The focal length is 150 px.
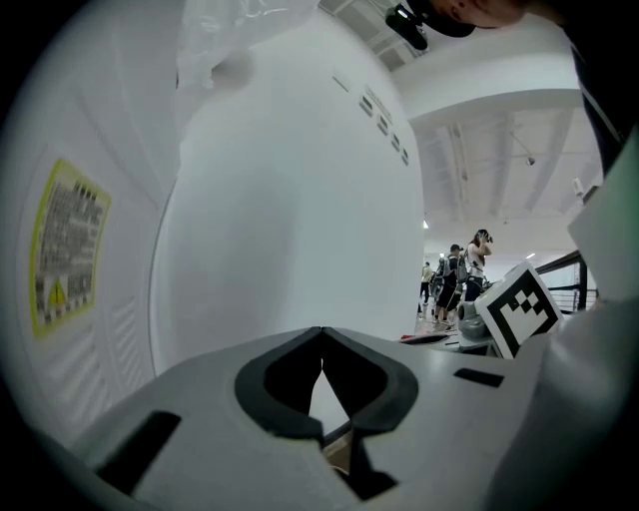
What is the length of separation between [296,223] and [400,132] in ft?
3.46

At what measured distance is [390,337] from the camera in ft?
2.02

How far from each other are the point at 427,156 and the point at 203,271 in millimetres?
4067

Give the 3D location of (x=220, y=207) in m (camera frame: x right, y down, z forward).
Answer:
(-0.152, -0.073, 0.202)

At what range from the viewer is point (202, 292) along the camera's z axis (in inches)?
7.34

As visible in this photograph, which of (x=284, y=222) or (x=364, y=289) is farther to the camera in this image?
(x=364, y=289)

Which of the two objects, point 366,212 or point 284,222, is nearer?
point 284,222

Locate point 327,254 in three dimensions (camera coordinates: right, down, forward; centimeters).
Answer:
(2.0, -0.1, 34.6)

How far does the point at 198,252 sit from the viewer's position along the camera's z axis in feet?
0.60

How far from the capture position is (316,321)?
0.32 m

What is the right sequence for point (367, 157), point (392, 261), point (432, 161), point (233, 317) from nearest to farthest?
point (233, 317) → point (367, 157) → point (392, 261) → point (432, 161)

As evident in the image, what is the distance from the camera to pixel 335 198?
0.36 meters

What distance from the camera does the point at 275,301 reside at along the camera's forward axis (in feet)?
0.86

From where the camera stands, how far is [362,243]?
436mm

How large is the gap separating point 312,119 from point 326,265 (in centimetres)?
38.0

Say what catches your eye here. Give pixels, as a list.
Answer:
- yellow label (67, 249)

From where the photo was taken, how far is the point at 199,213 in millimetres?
183

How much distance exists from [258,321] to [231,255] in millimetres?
124
